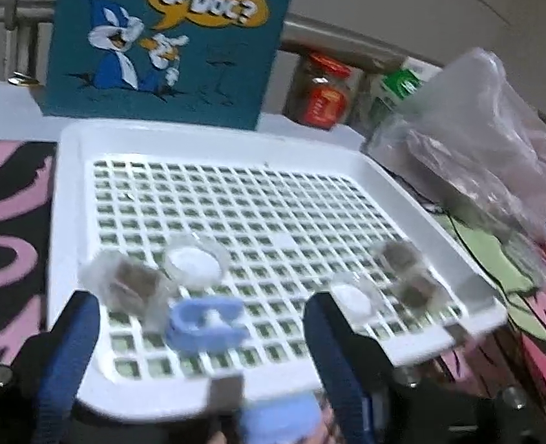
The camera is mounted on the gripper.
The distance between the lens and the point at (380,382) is 8.1 centimetres.
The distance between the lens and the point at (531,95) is 202.6 centimetres.
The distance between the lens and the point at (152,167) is 31.9 centimetres.
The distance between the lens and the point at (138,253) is 23.3 centimetres.
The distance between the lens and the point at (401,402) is 7.6 centimetres.
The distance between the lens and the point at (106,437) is 14.7 centimetres.
